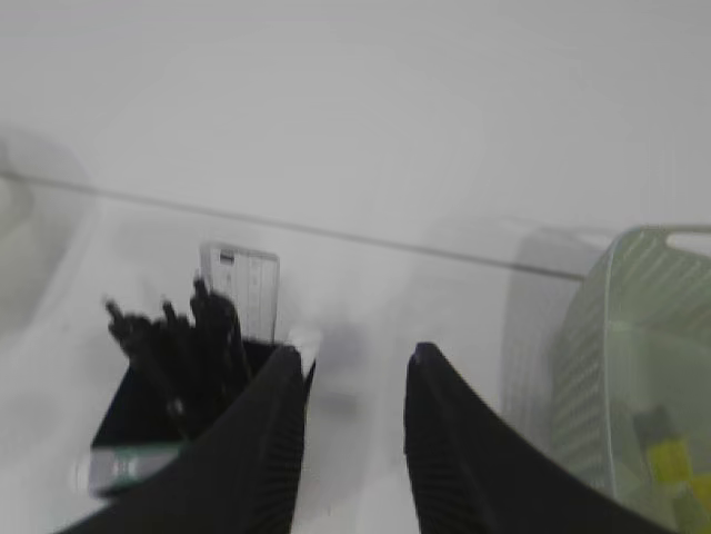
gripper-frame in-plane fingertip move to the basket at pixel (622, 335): 18.5 cm right / 13.4 cm down
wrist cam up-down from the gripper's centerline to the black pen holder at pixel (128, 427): 8.0 cm down
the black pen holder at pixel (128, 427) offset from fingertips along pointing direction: 6.9 cm
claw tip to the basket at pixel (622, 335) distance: 30.8 cm
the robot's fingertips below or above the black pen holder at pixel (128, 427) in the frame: Above
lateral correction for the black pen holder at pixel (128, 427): Left
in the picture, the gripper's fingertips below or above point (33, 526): Above
